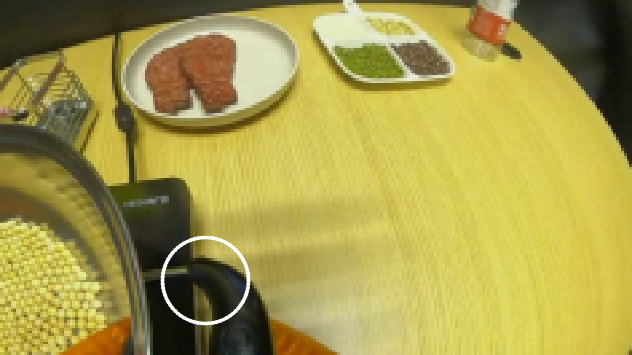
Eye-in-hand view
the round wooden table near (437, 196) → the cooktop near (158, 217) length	24 centimeters
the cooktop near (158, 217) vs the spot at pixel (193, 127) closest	the cooktop near (158, 217)
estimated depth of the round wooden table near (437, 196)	29 centimeters
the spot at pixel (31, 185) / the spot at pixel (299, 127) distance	25 centimeters
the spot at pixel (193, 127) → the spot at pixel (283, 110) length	9 centimeters
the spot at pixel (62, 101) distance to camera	28 centimeters
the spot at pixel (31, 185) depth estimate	15 centimeters
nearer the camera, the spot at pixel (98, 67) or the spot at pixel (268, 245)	the spot at pixel (268, 245)
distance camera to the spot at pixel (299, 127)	33 centimeters
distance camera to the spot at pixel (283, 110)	34 centimeters
